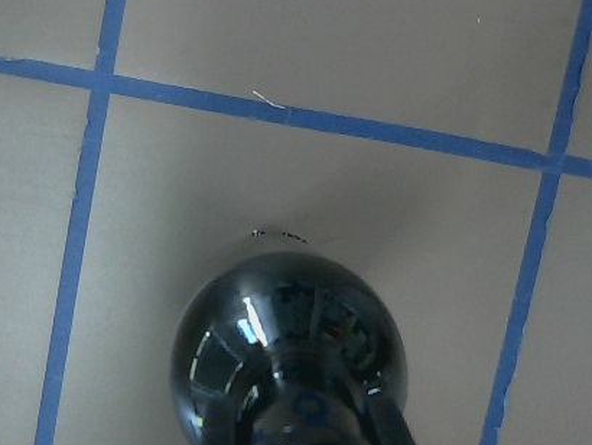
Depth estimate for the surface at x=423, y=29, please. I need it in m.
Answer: I'd say 0.35 meters.
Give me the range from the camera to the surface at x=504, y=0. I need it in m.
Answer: The surface at x=504, y=0 sits about 0.35 meters away.
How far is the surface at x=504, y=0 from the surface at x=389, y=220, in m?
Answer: Just about 0.13 meters.
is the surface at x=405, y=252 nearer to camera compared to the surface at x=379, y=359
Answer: no
